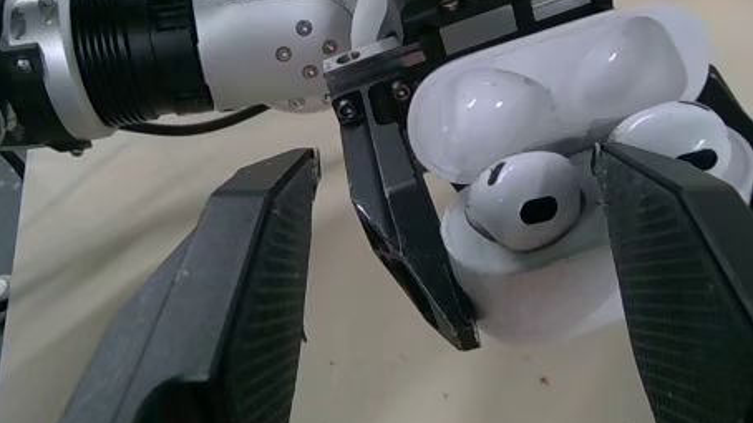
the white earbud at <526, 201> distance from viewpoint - 11.3 cm
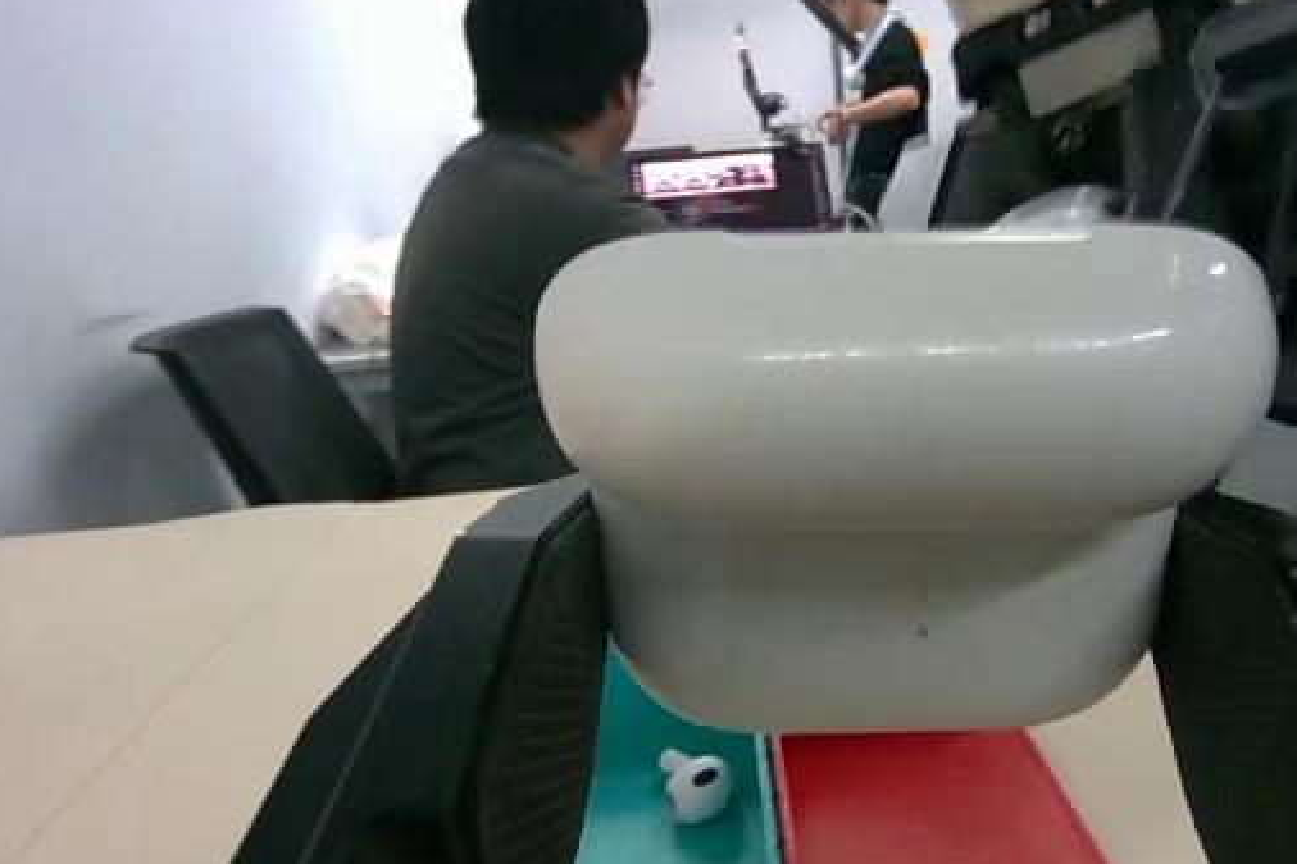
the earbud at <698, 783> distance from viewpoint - 32.4 cm
